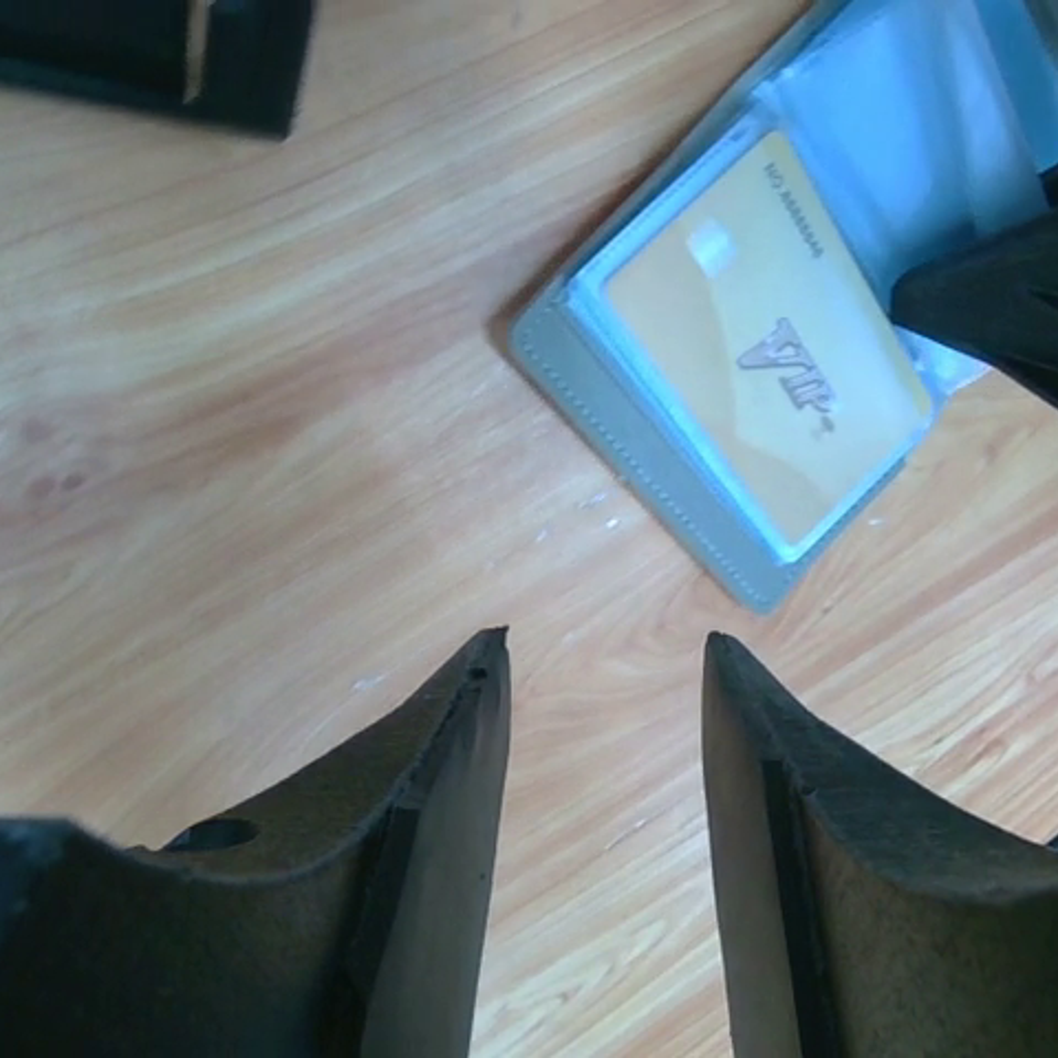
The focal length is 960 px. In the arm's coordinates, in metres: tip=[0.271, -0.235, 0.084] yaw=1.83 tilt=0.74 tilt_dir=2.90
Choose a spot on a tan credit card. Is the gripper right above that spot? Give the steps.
Tan credit card: pixel (741, 298)
Where the gripper would land: (469, 533)
Error right in the picture ≈ 0.060 m
Error up in the picture ≈ 0.052 m
Picture right, in the arm's axes = (cos(yaw), sin(yaw)) = (cos(1.83), sin(1.83)) = (-0.256, 0.967)
Picture up, in the arm's axes = (-sin(yaw), cos(yaw)) = (-0.967, -0.256)
Move = error right × picture right + error up × picture up = 0.060 × (-0.256, 0.967) + 0.052 × (-0.967, -0.256) = (-0.066, 0.045) m
Target = tip + move = (0.271, -0.235) + (-0.066, 0.045) = (0.205, -0.190) m
Length of the move = √((-0.066)² + 0.045²) = 0.080 m
Lined up (within 0.02 m)? 0.080 ≥ 0.02, so no
